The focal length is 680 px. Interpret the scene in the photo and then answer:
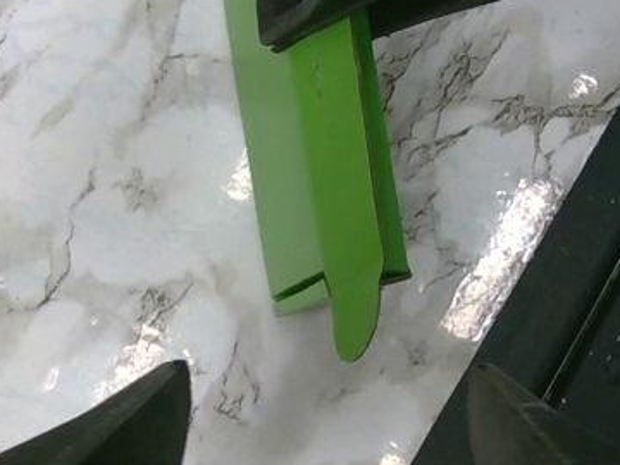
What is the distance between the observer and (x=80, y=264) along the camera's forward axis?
9.99 inches

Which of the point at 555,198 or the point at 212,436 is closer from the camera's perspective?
the point at 212,436

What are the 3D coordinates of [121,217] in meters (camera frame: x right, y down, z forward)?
(-0.070, -0.005, 0.257)

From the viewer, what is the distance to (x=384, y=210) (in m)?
0.176

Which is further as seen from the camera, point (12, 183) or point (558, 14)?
point (558, 14)

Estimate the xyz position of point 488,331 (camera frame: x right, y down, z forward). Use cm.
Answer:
(7.0, 3.9, 25.7)

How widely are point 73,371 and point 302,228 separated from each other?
0.355 ft

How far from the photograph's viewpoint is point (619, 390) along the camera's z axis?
25.6 cm

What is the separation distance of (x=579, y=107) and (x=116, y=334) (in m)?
0.203

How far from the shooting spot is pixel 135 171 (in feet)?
0.854

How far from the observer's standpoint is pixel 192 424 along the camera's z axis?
0.246 m

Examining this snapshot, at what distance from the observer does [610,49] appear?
27.8cm

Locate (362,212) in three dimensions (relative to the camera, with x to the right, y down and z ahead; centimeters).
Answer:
(1.4, -0.5, 17.5)

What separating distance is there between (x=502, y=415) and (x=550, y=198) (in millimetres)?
171

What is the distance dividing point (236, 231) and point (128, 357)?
0.061 m

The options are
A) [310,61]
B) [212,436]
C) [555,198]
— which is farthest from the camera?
[555,198]

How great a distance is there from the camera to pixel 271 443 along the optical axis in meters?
0.246

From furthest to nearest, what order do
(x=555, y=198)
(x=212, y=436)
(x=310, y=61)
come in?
(x=555, y=198)
(x=212, y=436)
(x=310, y=61)

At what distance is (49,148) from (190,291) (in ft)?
0.244

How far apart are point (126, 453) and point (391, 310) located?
16.1 centimetres

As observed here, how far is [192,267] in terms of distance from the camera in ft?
0.838

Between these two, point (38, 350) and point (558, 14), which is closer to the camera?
point (38, 350)

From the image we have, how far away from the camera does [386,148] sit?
0.181 m
